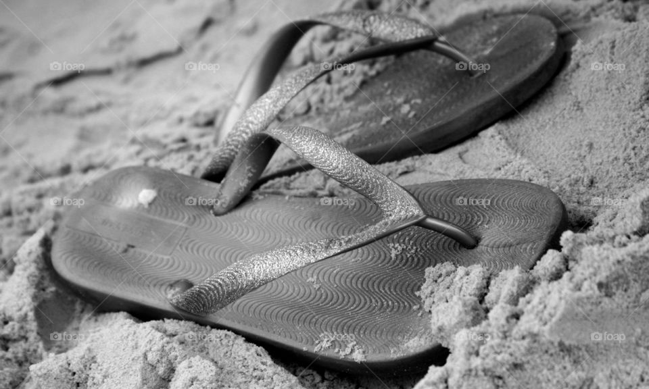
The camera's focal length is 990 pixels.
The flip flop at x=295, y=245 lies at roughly 17.2 inches from the camera.
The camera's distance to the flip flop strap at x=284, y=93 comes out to 19.7 inches.
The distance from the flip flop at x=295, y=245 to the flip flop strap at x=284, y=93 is 3.8 inches.
